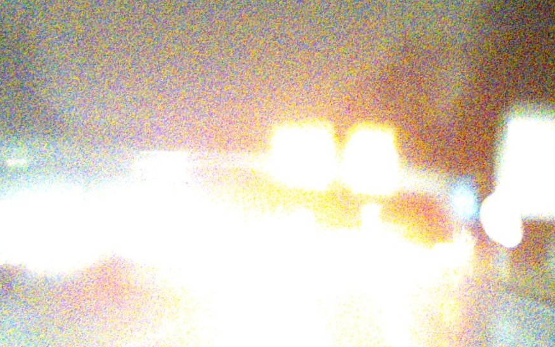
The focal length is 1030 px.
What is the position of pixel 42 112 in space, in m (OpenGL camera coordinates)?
(-5.50, 1.34, -25.61)

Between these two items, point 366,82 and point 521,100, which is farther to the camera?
point 366,82

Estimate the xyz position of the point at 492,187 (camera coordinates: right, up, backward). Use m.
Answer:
(7.80, -0.45, -37.09)

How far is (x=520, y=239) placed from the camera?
36591 millimetres

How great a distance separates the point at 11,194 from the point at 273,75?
2115 inches

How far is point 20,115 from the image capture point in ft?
83.8

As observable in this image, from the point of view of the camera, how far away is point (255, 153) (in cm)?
7823

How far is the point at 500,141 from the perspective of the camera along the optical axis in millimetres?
36547

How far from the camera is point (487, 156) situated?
3688 cm

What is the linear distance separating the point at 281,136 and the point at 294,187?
3.77 m

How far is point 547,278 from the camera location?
36173 mm

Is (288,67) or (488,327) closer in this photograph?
(488,327)

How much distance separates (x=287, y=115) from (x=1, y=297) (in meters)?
53.9

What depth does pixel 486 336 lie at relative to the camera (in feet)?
120

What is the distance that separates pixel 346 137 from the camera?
80.0 m

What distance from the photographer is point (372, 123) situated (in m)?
80.0

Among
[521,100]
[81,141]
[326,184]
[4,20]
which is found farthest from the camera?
[326,184]

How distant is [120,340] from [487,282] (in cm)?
2363

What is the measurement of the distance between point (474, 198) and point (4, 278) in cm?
2439

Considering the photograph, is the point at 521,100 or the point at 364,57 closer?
the point at 521,100

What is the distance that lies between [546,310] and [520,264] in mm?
1823

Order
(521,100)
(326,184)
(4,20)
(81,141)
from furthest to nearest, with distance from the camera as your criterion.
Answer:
(326,184) > (81,141) > (521,100) > (4,20)

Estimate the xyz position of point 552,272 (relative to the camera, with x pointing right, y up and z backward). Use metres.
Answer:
(10.59, -3.60, -38.88)
